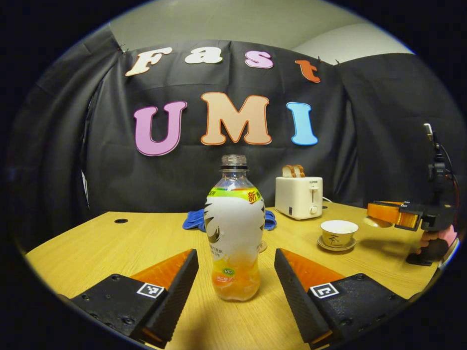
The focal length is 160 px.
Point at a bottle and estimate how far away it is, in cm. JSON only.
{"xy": [234, 206], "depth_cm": 13.6}
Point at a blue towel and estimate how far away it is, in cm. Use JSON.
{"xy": [194, 221], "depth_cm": 50.3}
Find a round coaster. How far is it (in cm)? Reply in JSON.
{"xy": [320, 242], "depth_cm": 29.5}
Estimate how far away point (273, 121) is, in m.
0.837
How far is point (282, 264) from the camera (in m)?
0.118
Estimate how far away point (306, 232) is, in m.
0.428
